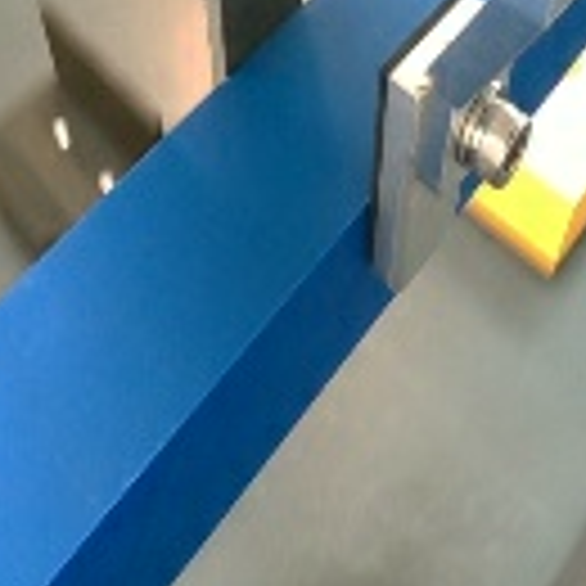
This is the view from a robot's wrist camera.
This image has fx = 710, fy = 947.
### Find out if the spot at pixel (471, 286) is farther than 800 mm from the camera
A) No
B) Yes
A

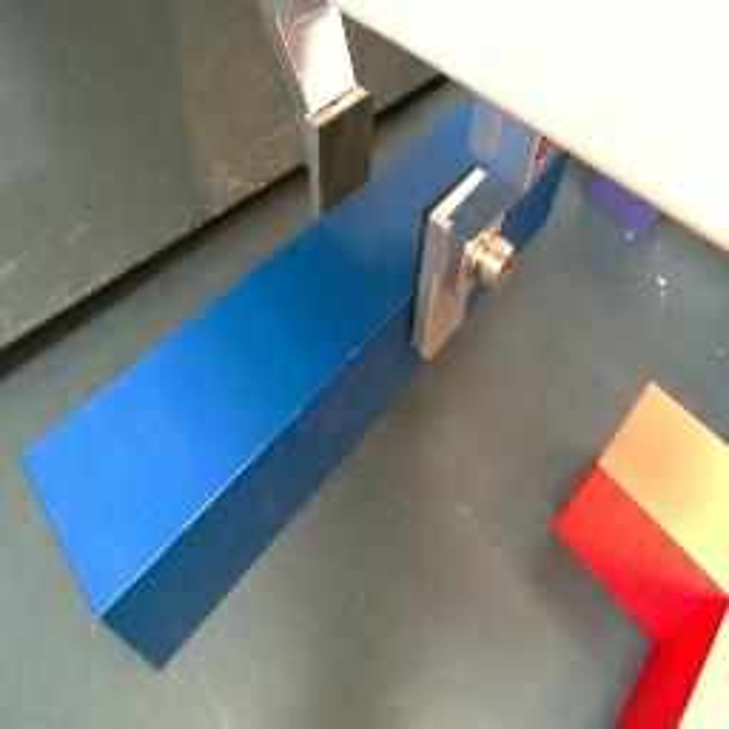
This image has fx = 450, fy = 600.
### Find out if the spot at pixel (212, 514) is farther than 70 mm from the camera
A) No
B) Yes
B

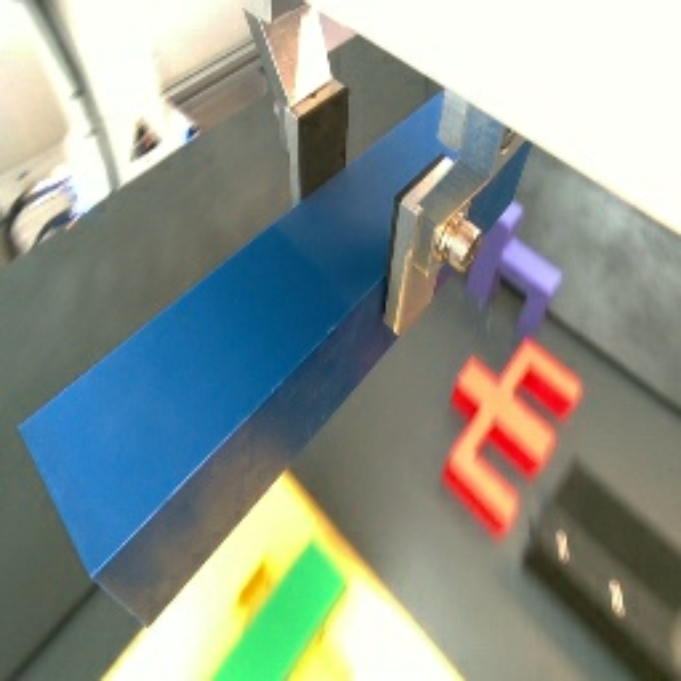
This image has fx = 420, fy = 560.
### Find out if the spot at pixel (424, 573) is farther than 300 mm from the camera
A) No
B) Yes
B

